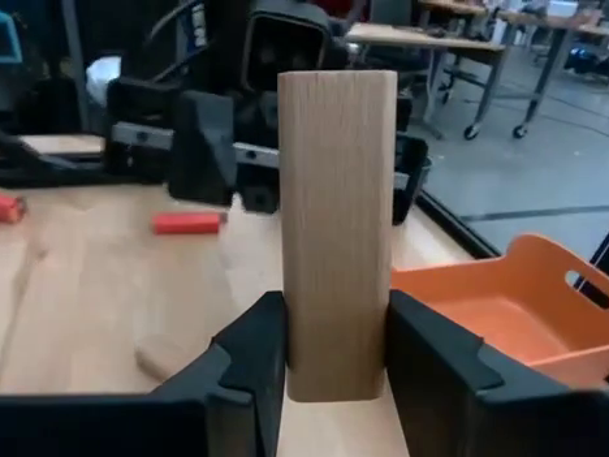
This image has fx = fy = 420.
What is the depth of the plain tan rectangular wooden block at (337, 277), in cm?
9.6
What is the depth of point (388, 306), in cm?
9.6
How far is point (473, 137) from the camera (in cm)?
357.5
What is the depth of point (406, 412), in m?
0.081
